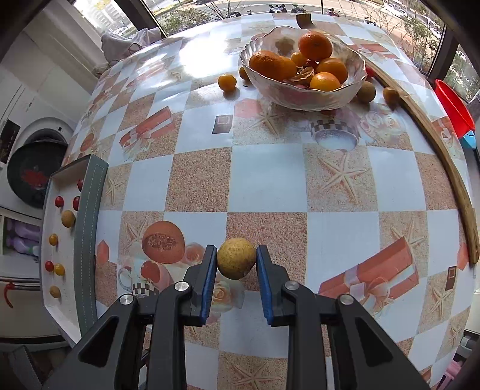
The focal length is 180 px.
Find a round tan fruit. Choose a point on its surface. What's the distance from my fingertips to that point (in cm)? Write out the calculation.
Where the fingertips would meet: pixel (237, 255), depth ~ 12.9 cm
Round tan fruit: pixel (236, 262), depth ~ 10.7 cm
Forward = object depth - fingertip depth = 10.7 - 12.9 = -2.2 cm
Right of the fingertips ~ 0.0 cm
Down from the fingertips ~ -0.2 cm
Distance = sqrt(forward**2 + right**2 + down**2) = sqrt((-2.2)**2 + 0.0**2 + (-0.2)**2) = 2.2 cm
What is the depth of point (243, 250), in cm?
11.0
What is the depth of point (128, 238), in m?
0.18
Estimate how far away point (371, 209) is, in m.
0.12
